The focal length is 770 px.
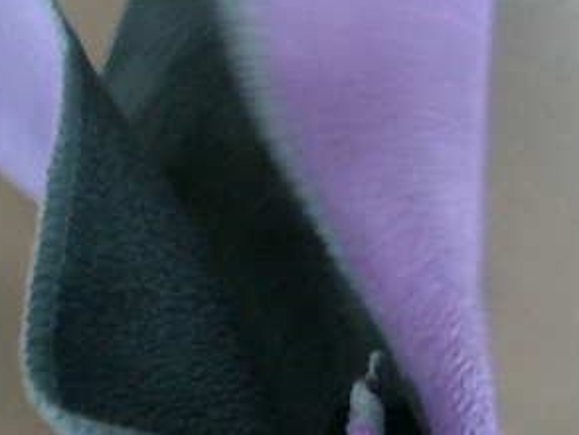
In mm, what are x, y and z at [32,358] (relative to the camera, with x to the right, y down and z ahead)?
(-75, 42, 244)

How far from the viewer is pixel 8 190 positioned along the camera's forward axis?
0.46m

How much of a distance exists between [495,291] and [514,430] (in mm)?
152

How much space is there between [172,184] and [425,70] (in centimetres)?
15.2

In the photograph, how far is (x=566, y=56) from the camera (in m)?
0.41

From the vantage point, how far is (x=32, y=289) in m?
0.25

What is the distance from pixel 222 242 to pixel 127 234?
0.125ft

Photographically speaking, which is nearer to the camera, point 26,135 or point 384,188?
point 384,188

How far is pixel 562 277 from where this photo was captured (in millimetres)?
507

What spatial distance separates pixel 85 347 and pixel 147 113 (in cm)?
10.8

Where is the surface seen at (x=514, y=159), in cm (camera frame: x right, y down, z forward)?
(13.7, -3.6, 45.2)

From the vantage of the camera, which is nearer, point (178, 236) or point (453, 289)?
point (453, 289)

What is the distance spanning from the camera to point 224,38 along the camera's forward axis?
0.530ft

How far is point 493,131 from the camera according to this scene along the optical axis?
44.1 centimetres

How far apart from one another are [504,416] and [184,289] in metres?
0.40

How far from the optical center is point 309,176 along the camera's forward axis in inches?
10.68

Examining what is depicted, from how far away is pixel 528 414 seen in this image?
587 mm

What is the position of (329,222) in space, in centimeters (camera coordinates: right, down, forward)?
(1.4, 0.2, 25.8)

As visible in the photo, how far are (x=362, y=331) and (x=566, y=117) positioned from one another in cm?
25.6

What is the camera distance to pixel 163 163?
0.527 feet

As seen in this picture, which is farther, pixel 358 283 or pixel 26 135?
pixel 26 135

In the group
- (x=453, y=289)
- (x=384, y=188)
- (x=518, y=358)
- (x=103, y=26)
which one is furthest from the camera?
(x=518, y=358)

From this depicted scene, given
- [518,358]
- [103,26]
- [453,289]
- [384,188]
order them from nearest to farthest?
[453,289]
[384,188]
[103,26]
[518,358]
